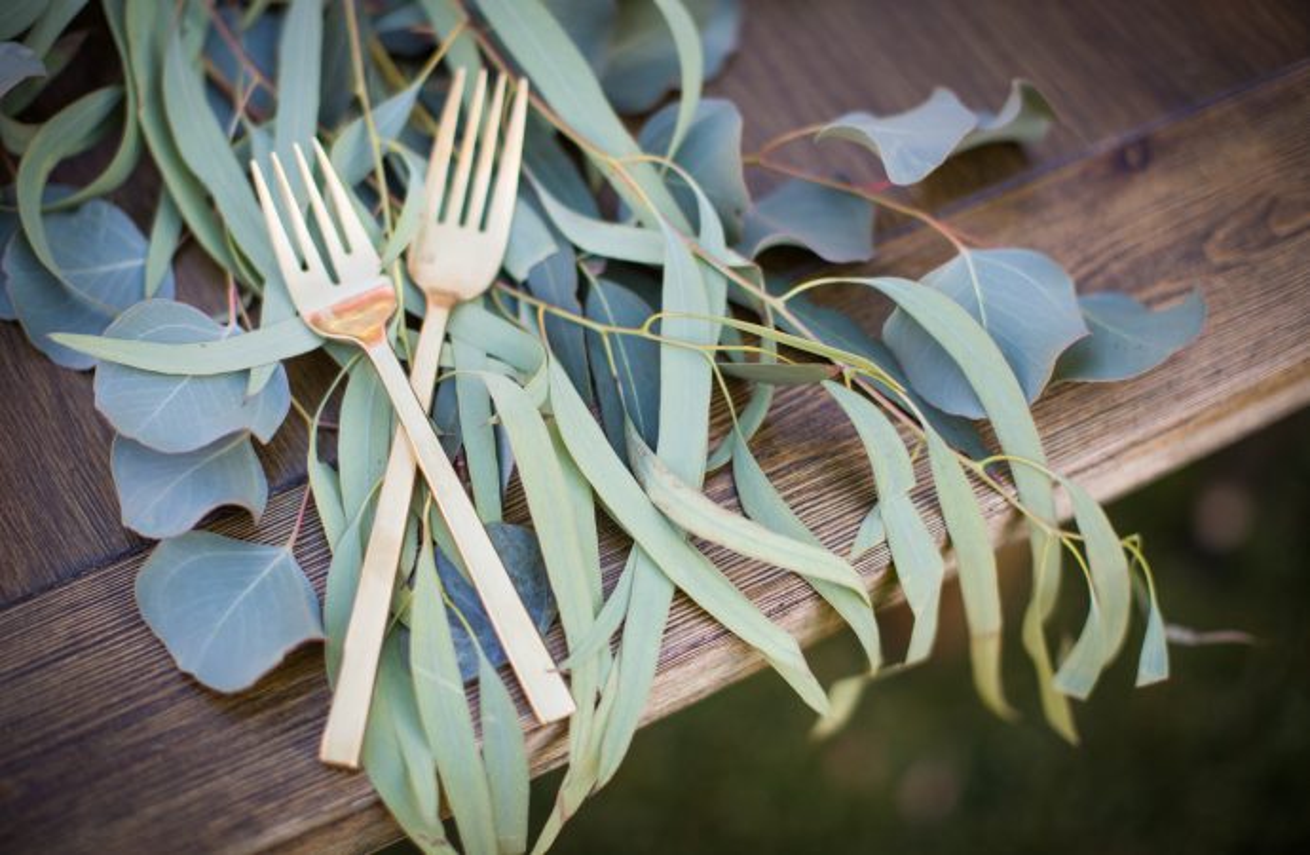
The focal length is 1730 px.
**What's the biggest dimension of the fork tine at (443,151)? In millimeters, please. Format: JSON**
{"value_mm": 60}

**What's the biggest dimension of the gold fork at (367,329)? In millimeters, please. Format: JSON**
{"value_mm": 183}

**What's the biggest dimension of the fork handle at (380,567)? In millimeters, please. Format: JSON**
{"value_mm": 136}

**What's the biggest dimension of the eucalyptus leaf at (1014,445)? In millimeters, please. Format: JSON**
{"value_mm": 142}

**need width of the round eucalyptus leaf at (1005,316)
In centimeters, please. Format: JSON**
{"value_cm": 5.2}

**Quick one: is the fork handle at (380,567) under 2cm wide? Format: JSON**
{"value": true}

